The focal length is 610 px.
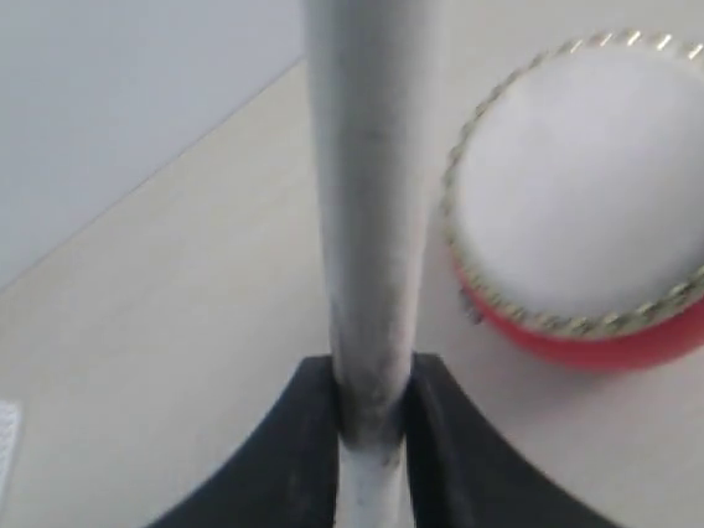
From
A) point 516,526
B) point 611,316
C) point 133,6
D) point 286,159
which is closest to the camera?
point 516,526

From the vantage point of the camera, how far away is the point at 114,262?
540 millimetres

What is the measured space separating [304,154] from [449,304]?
0.171m

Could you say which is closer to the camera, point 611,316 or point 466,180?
point 611,316

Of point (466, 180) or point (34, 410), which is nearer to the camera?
point (466, 180)

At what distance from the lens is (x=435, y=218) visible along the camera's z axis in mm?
391

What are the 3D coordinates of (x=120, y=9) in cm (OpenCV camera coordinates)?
(-15.0, -16.6, 39.6)

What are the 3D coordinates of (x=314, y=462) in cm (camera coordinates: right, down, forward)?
(-0.5, 2.6, 8.3)

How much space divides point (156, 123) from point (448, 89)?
0.783ft

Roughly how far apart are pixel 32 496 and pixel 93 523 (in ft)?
0.250

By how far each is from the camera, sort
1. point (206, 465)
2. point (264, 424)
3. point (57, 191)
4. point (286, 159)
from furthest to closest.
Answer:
point (57, 191)
point (286, 159)
point (206, 465)
point (264, 424)

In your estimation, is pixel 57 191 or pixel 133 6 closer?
pixel 133 6

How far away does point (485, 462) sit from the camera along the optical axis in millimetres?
80

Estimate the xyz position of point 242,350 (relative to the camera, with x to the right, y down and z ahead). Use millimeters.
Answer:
(-79, 62, 443)

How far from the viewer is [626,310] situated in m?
0.228

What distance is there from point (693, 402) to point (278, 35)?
1.189ft

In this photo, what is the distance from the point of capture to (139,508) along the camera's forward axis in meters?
0.450

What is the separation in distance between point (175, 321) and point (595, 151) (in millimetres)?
350

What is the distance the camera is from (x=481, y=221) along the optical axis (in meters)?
0.259

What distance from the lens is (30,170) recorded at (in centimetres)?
49.3

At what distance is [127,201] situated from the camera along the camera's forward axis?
554mm

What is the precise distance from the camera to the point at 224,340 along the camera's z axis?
1.491 feet

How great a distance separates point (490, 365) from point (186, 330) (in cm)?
24.2
